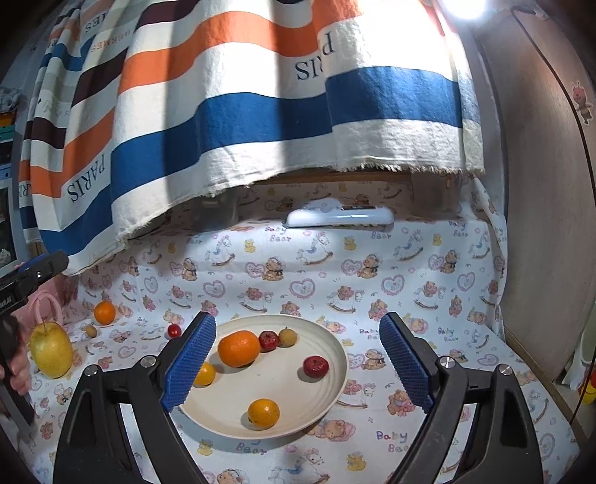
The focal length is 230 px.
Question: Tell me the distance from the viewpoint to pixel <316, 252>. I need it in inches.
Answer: I'd estimate 11.6 in.

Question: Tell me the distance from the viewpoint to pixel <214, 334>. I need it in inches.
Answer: I'd estimate 4.2 in.

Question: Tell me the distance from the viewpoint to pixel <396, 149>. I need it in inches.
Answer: I'd estimate 7.9 in.

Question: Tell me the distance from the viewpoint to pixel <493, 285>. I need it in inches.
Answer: I'd estimate 10.6 in.

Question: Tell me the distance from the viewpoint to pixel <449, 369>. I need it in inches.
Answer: I'd estimate 2.3 in.

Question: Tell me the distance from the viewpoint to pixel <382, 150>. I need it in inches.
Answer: I'd estimate 8.1 in.

